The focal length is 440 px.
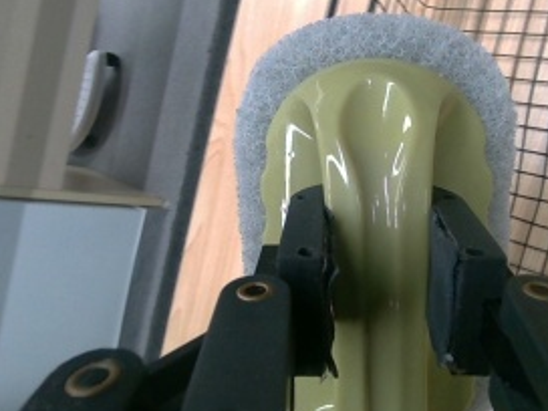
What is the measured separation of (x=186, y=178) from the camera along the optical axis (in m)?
1.41

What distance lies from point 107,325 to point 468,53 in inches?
58.37

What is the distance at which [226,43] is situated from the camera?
133.2cm

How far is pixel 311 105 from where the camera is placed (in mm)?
94

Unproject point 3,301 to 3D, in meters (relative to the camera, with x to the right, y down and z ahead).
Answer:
(-0.683, 0.243, 1.206)

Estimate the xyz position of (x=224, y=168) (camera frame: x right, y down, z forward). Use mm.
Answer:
(-43, -33, 399)

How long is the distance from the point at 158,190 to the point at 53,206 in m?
0.34

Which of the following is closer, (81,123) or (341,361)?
(341,361)

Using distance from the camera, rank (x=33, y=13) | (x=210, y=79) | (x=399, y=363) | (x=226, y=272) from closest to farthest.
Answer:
(x=399, y=363) < (x=226, y=272) < (x=33, y=13) < (x=210, y=79)

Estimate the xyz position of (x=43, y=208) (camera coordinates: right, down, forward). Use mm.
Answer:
(-597, 7, 1224)

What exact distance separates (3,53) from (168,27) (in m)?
0.57

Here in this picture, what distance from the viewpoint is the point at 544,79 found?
22.4 cm

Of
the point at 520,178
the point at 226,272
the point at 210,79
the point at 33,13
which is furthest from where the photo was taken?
the point at 210,79

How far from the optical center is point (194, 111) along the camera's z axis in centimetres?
141.2

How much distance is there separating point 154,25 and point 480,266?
1731mm

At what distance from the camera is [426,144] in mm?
82

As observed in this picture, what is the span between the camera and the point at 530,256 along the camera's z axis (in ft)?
0.74

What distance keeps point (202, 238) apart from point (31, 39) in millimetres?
1019

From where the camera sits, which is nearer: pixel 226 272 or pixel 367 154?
pixel 367 154

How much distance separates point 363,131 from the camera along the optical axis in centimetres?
8.6

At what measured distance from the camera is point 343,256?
8.7 cm

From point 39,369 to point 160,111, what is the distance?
85.3 cm

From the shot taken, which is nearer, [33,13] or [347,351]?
[347,351]
